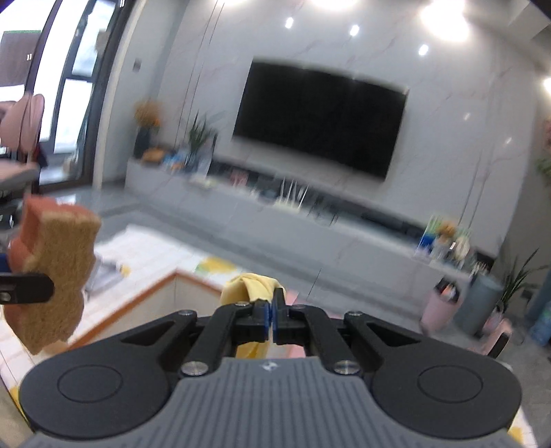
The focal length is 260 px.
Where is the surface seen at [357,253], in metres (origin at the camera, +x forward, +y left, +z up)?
(1.620, -0.557, -0.136)

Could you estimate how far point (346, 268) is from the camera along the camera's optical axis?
1.67 meters

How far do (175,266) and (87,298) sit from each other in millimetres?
240

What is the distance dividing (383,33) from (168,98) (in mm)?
1966

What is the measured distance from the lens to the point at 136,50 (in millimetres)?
1743

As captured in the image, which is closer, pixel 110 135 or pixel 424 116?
pixel 424 116

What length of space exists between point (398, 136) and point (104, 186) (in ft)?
8.41

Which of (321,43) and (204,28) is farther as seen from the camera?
(204,28)

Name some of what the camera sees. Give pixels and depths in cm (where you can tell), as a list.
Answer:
- orange-rimmed box (193, 283): 38.9 cm
- yellow cloth (250, 288)

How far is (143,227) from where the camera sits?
1.59 m

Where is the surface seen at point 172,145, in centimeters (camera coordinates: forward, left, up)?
(219.8, 93.0, 81.1)

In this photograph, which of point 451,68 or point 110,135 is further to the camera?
point 110,135

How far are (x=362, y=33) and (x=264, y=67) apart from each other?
798 mm

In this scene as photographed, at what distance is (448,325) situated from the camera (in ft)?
4.39

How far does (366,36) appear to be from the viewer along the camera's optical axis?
4.601 ft

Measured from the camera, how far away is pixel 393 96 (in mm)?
1402

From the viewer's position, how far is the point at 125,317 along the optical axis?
277 mm

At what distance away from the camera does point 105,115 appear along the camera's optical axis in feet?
6.01
